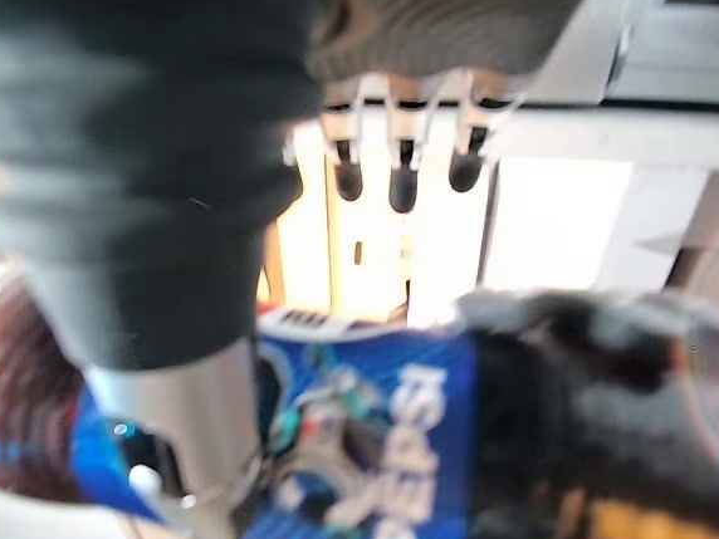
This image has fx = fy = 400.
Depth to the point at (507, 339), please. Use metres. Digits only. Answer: 0.100
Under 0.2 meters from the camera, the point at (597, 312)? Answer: Yes.
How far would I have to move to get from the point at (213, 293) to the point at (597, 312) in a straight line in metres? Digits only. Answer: 0.097
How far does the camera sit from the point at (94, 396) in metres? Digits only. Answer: 0.097
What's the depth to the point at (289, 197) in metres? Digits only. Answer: 0.065
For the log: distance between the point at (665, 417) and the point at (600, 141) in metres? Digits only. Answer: 0.190
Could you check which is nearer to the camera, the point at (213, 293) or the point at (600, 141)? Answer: point at (213, 293)
